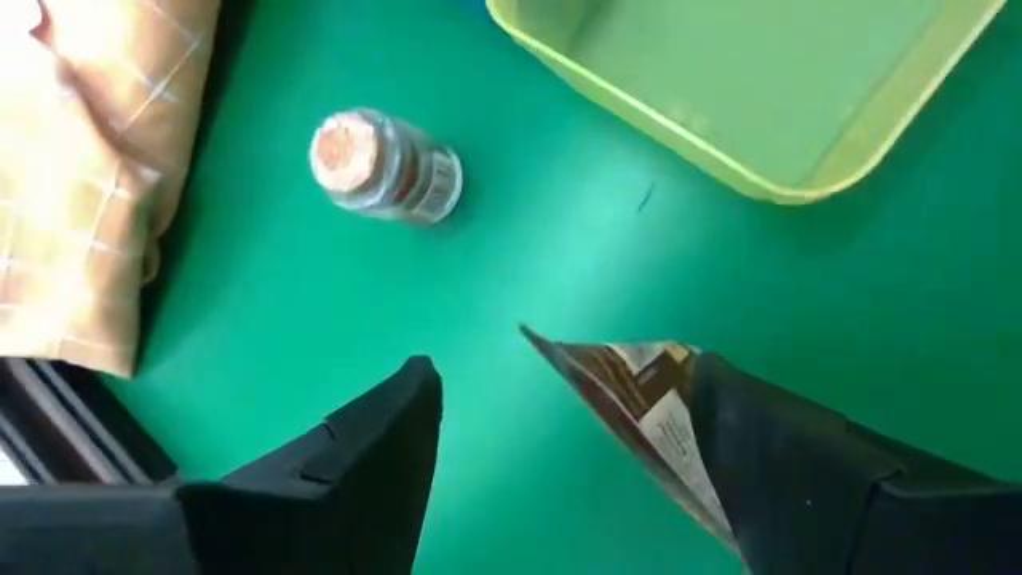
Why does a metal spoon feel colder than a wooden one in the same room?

Metal conducts heat away from your hand faster than wood does.

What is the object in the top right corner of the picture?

It is a plastic bin or tray with a raised rim.

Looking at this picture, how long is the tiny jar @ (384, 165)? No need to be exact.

about 3 inches

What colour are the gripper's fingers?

Black

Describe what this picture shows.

A gripper is over a green surface with a brown packet by its right finger, a small jar, a yellow-green plastic container and a checked orange cloth-like item around it.

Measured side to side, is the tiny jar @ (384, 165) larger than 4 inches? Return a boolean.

false

